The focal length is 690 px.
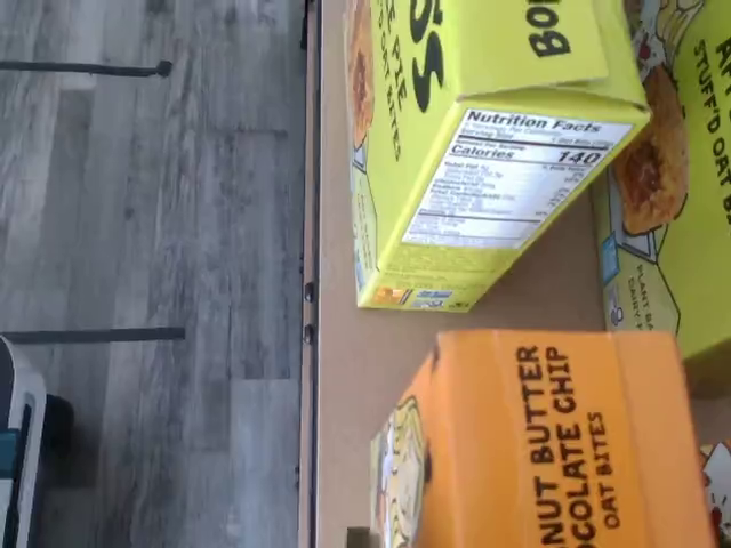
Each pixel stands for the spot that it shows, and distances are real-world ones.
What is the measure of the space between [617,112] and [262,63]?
1125mm

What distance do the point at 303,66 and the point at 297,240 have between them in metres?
0.333

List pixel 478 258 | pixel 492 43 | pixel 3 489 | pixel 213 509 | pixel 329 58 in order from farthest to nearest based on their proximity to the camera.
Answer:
1. pixel 213 509
2. pixel 3 489
3. pixel 329 58
4. pixel 478 258
5. pixel 492 43

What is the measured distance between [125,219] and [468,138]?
991mm

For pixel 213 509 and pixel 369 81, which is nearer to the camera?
pixel 369 81

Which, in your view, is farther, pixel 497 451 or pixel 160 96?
pixel 160 96

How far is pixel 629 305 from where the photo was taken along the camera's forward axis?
0.902ft

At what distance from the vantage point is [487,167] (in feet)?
0.593

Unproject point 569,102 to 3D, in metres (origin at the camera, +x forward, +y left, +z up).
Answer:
(0.157, -0.044, 0.042)

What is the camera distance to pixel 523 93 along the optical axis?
15.6cm

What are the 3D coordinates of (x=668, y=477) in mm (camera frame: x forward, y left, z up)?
(126, -54, -35)

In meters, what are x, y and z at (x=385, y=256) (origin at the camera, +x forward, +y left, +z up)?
(0.238, -0.004, 0.010)

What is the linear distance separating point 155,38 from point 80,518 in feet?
2.587

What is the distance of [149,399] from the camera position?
971 millimetres

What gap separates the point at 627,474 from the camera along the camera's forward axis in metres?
0.126

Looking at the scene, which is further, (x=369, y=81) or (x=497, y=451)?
(x=369, y=81)

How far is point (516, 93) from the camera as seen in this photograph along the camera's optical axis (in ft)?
0.510

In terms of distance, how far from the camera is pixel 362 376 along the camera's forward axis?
28.0 cm

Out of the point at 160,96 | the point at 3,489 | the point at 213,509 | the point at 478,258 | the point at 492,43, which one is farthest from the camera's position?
the point at 160,96

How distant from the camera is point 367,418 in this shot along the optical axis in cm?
27.4

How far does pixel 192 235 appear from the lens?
1068 millimetres

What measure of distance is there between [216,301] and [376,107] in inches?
32.77

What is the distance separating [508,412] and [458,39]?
0.085m
